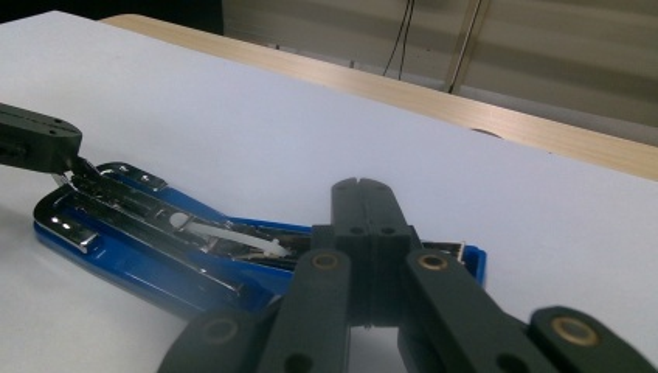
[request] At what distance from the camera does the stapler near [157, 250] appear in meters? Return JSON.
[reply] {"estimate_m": 0.151}
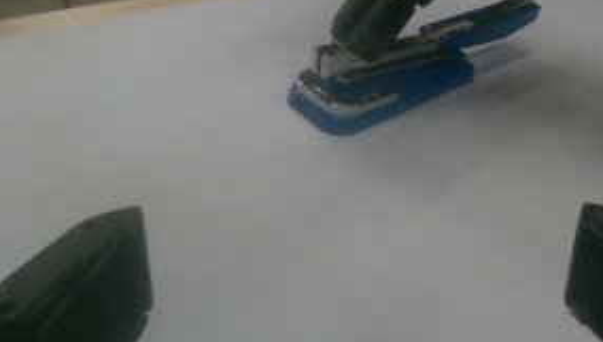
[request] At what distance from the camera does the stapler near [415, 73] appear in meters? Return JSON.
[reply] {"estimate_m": 0.302}
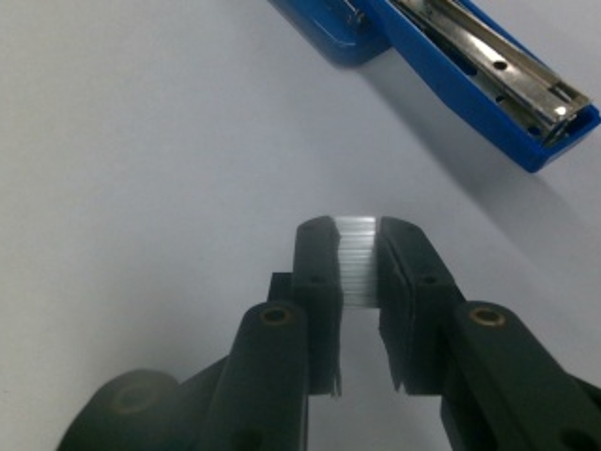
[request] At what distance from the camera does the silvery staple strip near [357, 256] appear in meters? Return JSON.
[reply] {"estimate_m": 0.094}
